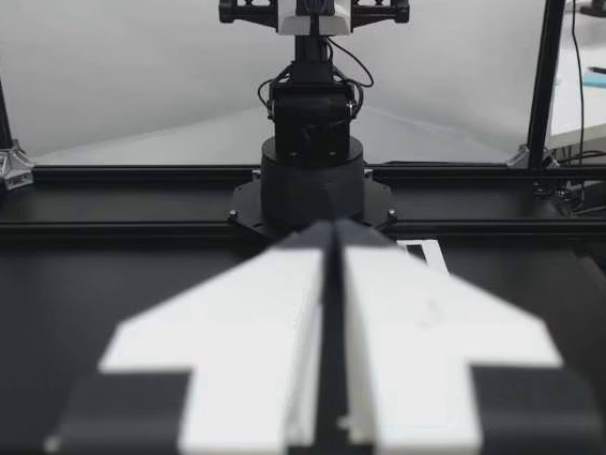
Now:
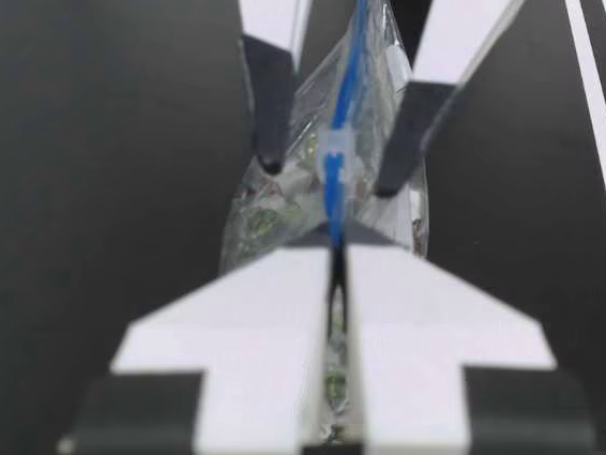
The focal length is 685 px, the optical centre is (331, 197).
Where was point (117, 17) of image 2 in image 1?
[81, 352]
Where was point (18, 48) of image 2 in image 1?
[9, 389]
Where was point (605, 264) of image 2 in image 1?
out of view
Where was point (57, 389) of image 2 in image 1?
out of view
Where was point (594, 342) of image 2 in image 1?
out of view
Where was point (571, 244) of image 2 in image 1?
out of view
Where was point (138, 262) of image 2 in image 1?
out of view
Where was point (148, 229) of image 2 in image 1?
out of view
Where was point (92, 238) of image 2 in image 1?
out of view
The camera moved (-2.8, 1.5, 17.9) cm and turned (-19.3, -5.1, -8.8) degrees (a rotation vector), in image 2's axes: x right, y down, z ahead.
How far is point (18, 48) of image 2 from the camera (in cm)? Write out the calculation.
Match in image 1: (9, 389)
Lens distortion: small
With the camera's turn undone = (9, 389) rotated by (19.3, 5.1, 8.8) degrees = (81, 108)
Shift in x = 81 − 18 = 63 px
Pixels from centre = 81 − 331 = -250 px
Depth = (focal length × move right − pixels from centre × move ahead) / shift = (685 × (-2.8) − (-250) × 17.9) / 63 = (-1918 − (-4475)) / 63 = 2557 / 63 = 40.6 cm
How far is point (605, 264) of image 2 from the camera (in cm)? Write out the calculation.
Match in image 1: out of view, so can't triangulate
Depth ≈ 32.5 cm
